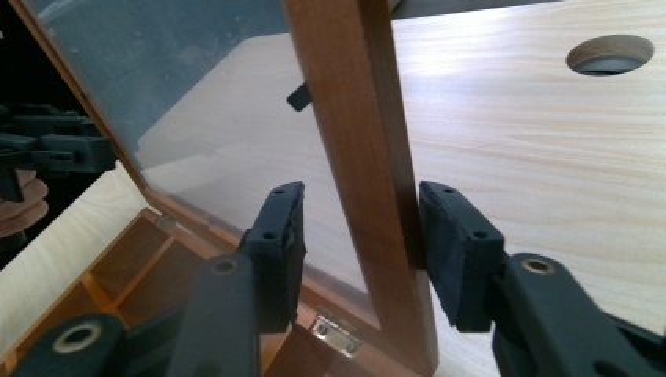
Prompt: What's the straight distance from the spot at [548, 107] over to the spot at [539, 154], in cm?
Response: 4.5 centimeters

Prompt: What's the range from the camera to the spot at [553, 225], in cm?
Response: 19.0 centimeters

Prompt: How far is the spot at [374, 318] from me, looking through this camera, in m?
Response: 0.110 meters

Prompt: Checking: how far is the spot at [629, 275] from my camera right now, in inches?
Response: 6.3 inches

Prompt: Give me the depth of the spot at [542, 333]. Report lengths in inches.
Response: 2.1 inches

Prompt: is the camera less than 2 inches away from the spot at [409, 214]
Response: No

